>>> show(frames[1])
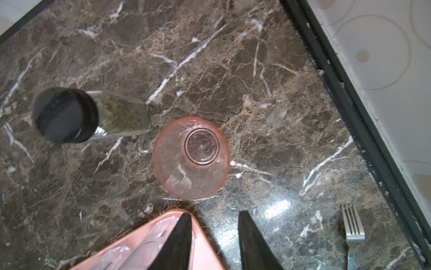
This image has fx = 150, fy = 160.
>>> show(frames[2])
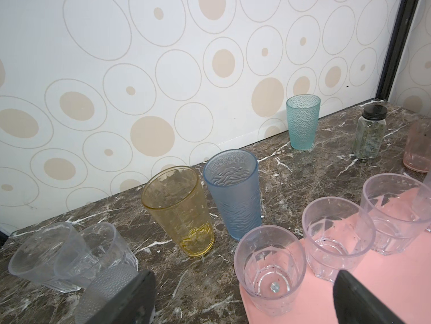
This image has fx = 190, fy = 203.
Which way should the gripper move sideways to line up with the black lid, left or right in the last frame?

right

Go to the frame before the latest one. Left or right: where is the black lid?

left

